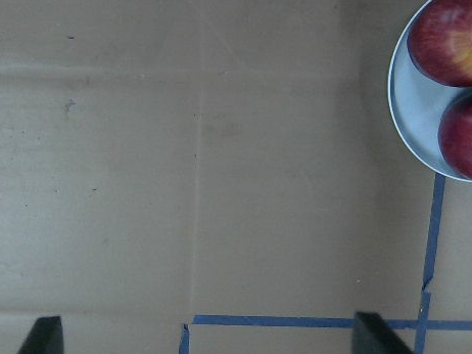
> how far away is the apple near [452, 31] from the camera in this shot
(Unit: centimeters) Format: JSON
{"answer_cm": 35.8}
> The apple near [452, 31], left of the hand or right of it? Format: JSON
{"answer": "right"}
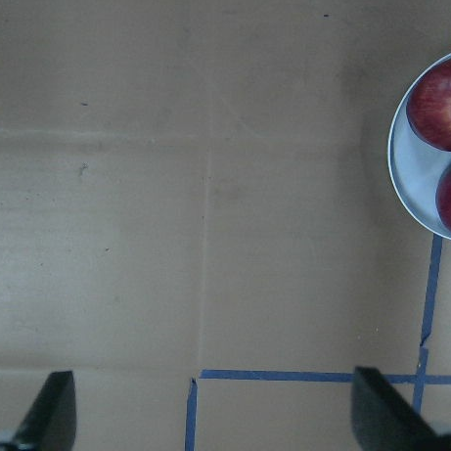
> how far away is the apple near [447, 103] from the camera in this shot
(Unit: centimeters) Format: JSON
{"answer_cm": 35.8}
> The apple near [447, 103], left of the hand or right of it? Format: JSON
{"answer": "right"}
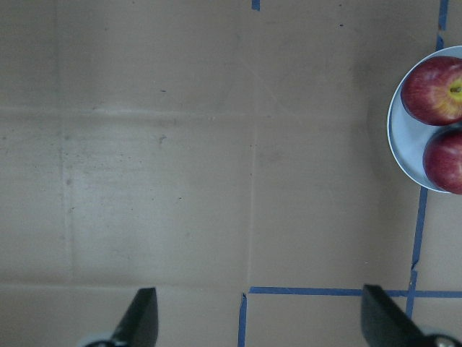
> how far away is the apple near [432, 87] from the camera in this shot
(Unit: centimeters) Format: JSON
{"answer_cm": 35.8}
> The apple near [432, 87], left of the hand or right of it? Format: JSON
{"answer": "right"}
